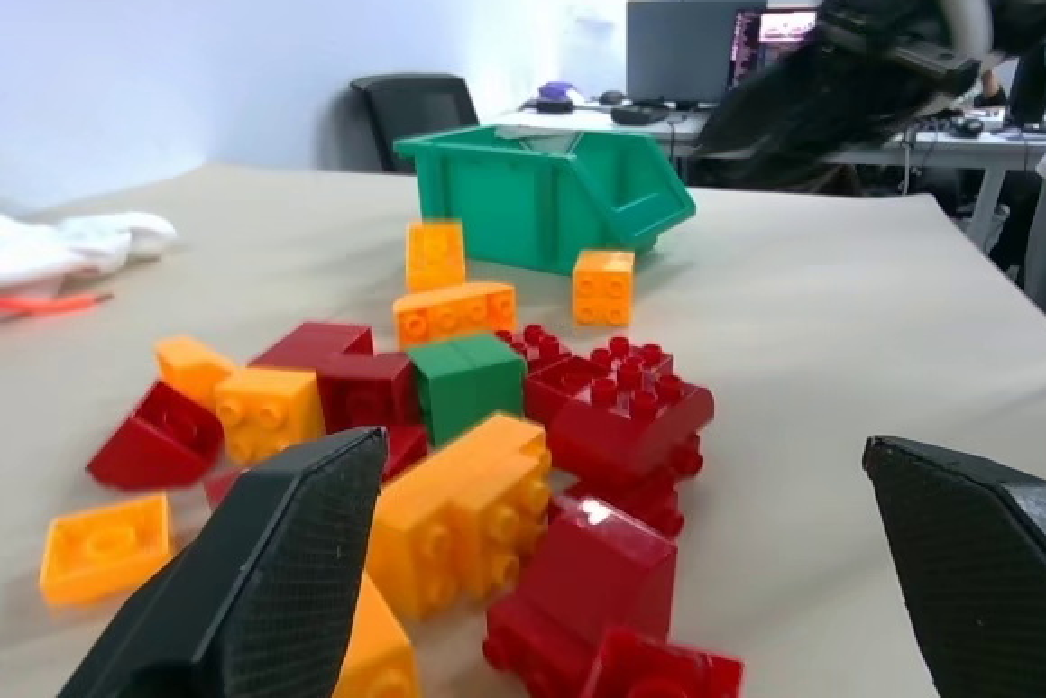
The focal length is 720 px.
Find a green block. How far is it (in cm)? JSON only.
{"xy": [471, 377], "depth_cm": 27.8}
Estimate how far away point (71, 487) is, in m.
0.265
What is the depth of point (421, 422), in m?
0.282
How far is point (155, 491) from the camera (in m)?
0.265
